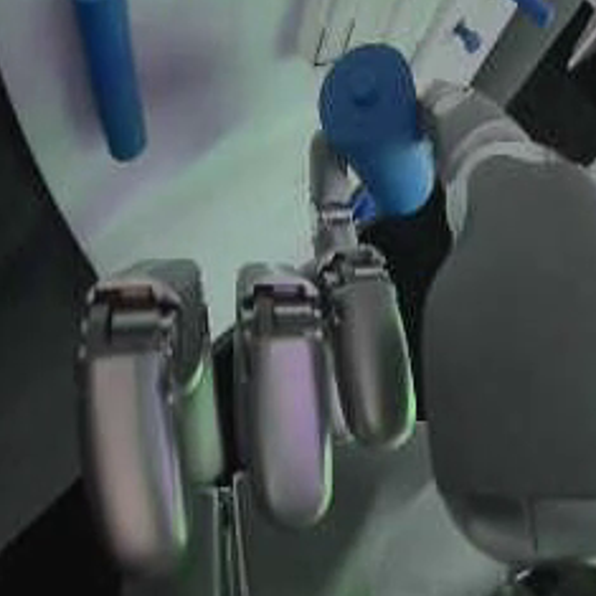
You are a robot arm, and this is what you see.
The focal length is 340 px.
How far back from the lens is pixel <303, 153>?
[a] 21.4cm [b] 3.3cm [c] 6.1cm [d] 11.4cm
a
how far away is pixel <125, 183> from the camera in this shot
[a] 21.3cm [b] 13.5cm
b
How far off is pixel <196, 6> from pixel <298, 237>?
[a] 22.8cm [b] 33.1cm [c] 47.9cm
a
